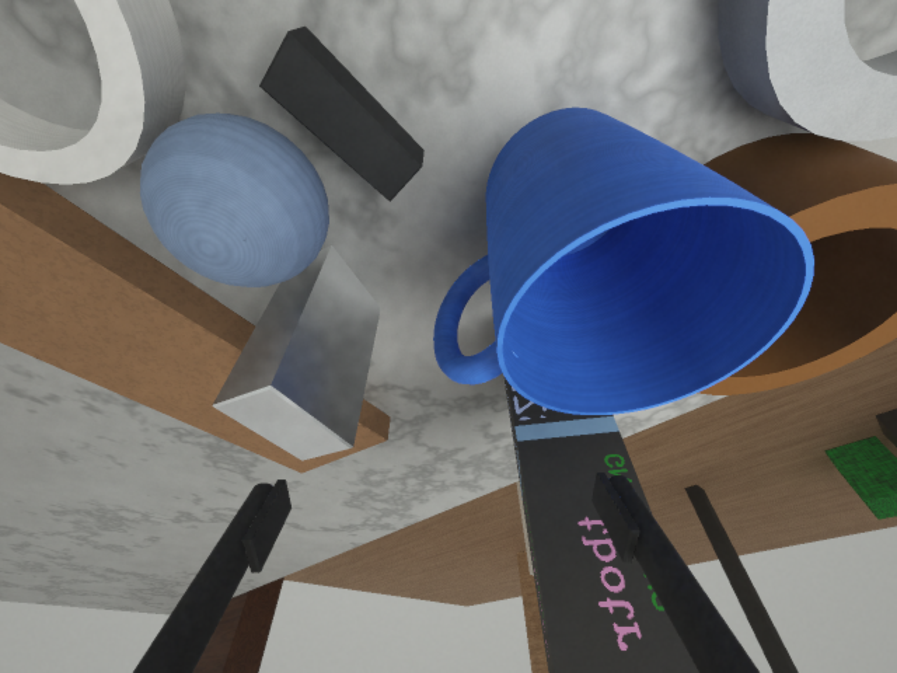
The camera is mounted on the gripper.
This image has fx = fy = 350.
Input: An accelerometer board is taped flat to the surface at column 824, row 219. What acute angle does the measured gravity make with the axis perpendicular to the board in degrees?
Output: Approx. 0°
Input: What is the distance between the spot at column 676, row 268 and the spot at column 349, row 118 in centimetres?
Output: Approx. 12.1 cm
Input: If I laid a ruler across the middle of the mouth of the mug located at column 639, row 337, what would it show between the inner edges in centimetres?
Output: Approx. 6.8 cm
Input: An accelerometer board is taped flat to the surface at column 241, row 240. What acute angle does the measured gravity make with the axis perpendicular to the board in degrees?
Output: Approx. 23°
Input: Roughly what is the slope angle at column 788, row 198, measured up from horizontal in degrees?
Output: Approx. 90°
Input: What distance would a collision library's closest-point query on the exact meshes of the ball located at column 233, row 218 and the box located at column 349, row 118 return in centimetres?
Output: Approx. 0.7 cm
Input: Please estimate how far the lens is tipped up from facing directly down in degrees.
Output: Approx. 45°
